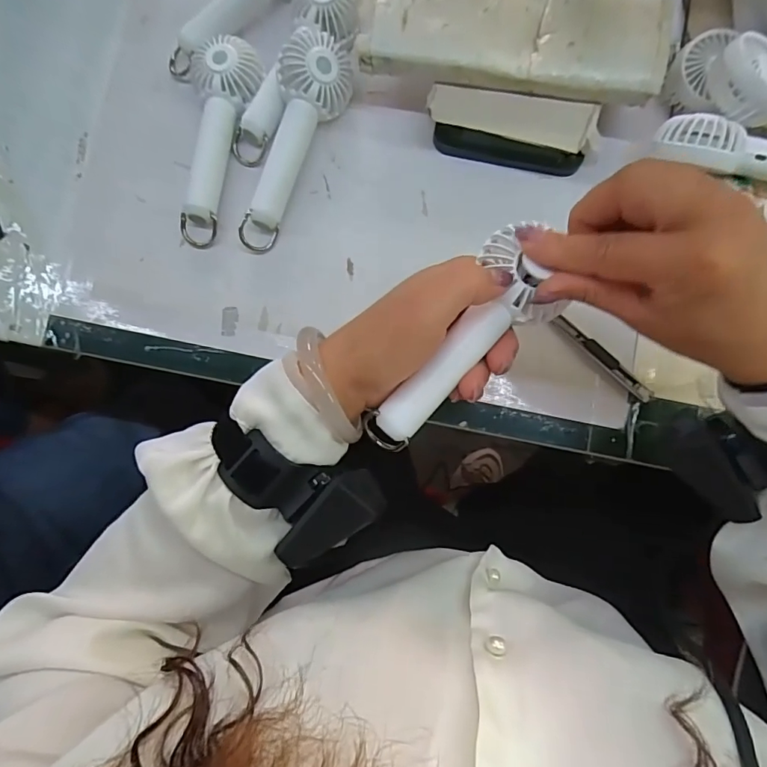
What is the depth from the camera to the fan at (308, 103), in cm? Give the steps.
Opposite edges: (314, 26), (261, 254)
Actual size across the view ≈ 17.9 cm
Size in pixels = sqrt((314 - 261)^2 + (254 - 26)^2) = 234 px
Focal length ≈ 470 px
Depth = focal length * actual size / size in pixels = 470 * 17.9 / 234 = 36.0 cm
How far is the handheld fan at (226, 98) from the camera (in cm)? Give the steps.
Opposite edges: (222, 34), (208, 247)
Actual size across the view ≈ 16.7 cm
Size in pixels = sqrt((222 - 208)^2 + (247 - 34)^2) = 213 px
Depth = focal length * actual size / size in pixels = 470 * 16.7 / 213 = 36.8 cm
